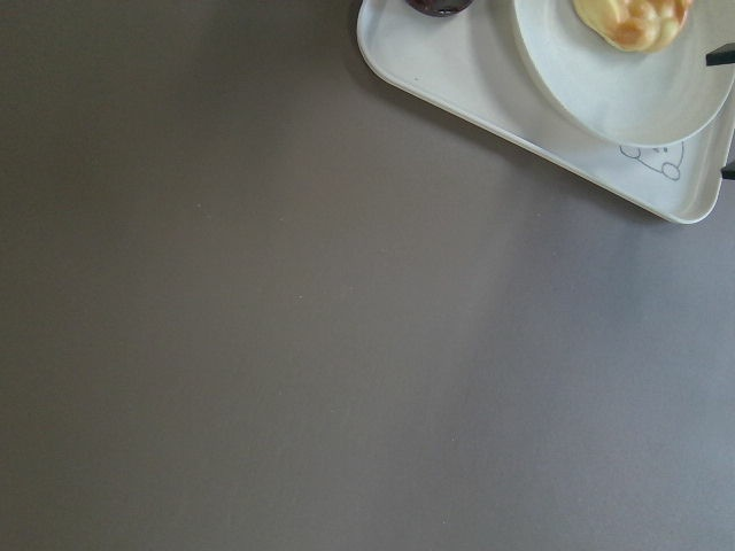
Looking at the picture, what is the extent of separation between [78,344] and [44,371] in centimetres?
2.1

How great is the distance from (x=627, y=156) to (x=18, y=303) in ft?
1.363

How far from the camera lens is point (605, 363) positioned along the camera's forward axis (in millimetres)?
393

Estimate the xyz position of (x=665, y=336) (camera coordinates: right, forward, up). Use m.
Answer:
(0.228, 0.410, -0.045)

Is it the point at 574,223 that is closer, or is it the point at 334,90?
the point at 334,90

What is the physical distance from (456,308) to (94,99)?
0.252 meters

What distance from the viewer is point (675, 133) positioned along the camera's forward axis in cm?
41.9

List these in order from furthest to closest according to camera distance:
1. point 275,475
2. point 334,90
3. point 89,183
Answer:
point 334,90 → point 275,475 → point 89,183

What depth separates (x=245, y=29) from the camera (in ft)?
1.065

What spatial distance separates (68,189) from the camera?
29.3 centimetres

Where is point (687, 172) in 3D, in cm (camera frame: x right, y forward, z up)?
(25.2, 42.1, 8.4)

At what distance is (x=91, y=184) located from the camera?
296 mm

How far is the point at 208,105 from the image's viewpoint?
31.7 cm

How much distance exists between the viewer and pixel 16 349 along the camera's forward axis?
282 mm

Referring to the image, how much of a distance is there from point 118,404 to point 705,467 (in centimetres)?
42.8

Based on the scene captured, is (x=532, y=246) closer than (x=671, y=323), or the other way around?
(x=532, y=246)

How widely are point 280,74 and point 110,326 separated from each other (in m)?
0.180

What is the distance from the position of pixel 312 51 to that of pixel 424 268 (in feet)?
0.509

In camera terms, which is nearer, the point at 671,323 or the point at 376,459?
the point at 376,459

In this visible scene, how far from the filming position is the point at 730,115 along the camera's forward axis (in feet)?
1.416

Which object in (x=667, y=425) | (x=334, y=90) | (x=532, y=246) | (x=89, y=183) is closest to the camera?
(x=89, y=183)

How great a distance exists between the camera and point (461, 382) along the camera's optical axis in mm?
358

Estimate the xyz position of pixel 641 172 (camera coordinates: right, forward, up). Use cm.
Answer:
(20.9, 40.8, 8.1)
